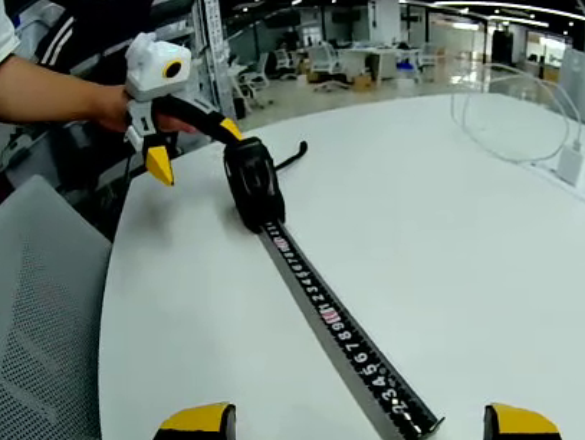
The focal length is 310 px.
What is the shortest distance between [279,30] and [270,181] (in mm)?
6065

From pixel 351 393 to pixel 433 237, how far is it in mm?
162

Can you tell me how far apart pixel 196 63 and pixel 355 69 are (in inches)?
158.58

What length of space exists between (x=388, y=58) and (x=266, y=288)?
199.51 inches

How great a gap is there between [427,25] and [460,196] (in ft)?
20.021

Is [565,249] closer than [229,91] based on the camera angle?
Yes

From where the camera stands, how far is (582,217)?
0.754ft

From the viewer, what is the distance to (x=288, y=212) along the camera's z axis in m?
0.340

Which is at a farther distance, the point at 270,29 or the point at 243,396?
the point at 270,29

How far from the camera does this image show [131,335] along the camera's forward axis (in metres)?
0.230

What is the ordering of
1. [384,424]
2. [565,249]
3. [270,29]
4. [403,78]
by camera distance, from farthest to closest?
[270,29] > [403,78] > [565,249] > [384,424]

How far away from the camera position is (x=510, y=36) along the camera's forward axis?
155.28 inches

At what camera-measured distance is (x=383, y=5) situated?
462.9cm

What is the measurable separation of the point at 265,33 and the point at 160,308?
6.121 metres

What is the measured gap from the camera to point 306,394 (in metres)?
0.161

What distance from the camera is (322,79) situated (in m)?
4.784

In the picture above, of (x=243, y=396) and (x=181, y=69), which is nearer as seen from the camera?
(x=243, y=396)

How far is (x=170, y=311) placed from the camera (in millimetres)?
247

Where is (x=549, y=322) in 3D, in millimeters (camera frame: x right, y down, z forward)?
(182, 71, 151)

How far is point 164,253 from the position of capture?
0.327 m

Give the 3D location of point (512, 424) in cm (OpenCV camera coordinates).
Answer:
(6.4, 6.2, 5.8)

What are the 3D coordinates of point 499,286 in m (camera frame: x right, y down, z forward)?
(0.158, 0.050, 0.191)

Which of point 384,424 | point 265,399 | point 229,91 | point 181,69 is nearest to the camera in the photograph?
point 384,424
